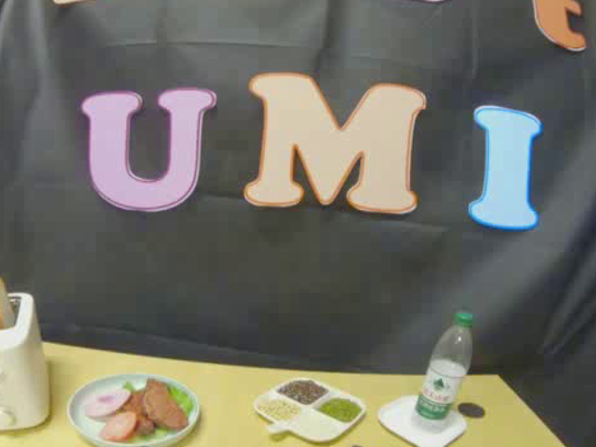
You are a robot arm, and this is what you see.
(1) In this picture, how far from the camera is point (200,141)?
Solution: Around 86.1 cm
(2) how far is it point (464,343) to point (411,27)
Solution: Around 80.4 cm
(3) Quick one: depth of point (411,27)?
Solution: Around 87.2 cm
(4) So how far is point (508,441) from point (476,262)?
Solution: Around 47.2 cm
